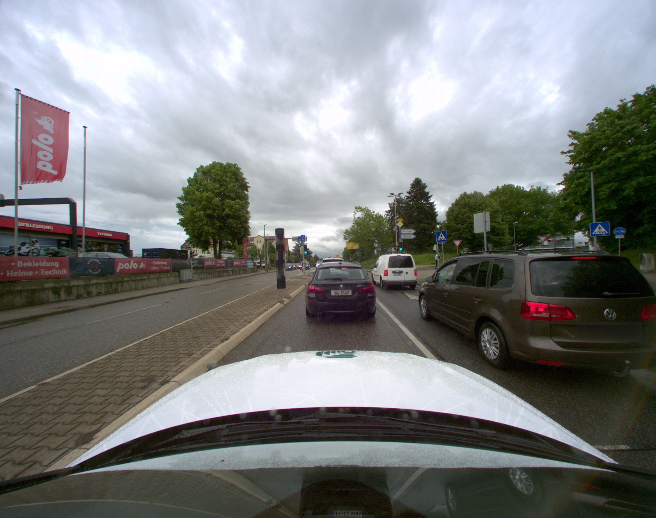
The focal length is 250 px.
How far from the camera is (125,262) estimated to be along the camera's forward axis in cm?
1506

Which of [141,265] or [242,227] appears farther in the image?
[242,227]

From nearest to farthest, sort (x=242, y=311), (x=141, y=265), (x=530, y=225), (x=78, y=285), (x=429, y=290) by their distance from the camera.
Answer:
1. (x=429, y=290)
2. (x=242, y=311)
3. (x=78, y=285)
4. (x=141, y=265)
5. (x=530, y=225)

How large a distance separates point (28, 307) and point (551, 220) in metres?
79.3

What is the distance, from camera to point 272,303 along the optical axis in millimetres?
7990

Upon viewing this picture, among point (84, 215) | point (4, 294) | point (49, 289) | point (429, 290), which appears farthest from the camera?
point (84, 215)

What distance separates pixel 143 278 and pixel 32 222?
61.3 ft

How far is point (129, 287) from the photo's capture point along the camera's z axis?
15.1m

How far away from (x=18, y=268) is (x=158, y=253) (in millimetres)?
25016

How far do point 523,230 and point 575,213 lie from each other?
34269 millimetres

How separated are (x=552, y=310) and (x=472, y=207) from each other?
62.9m

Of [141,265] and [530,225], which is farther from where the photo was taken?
[530,225]

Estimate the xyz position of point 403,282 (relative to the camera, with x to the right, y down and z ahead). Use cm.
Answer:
(342, 118, 1185)

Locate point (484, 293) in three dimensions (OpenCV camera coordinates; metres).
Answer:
(2.22, 0.52, 3.60)

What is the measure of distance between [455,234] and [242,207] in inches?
1643

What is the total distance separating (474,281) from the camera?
3.98m

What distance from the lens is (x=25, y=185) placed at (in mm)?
10603

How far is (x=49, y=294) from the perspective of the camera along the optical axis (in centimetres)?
1075

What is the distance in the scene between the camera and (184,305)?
31.3ft

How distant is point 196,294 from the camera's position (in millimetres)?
12557

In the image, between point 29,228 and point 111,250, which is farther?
point 111,250

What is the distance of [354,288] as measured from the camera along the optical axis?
5722 millimetres

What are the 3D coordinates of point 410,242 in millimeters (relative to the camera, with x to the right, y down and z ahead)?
(19634, -3630, 61528)
